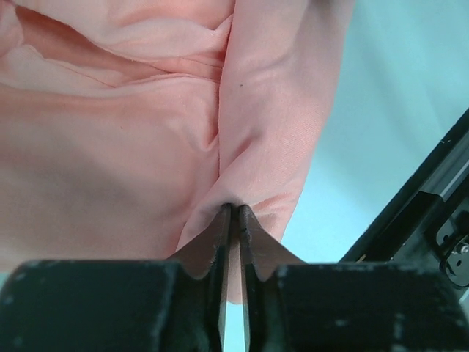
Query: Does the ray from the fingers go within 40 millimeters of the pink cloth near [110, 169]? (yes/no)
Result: no
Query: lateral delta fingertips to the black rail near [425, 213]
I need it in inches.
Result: right: 6.6 inches
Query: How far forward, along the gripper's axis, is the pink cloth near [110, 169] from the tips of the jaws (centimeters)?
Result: 0.6 centimeters
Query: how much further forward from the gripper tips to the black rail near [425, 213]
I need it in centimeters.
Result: 5.3 centimeters
